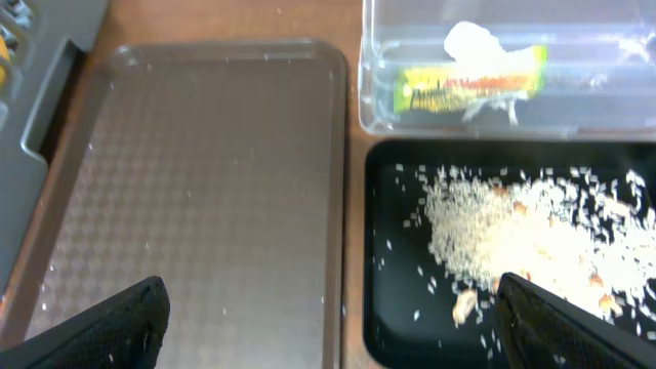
To line the gripper up with the black tray @ (408,343), it should move 6.8 centimetres to the right and 16.2 centimetres down.
The remaining forward travel before the fingers are even with the black tray @ (408,343) is 12.1 centimetres.
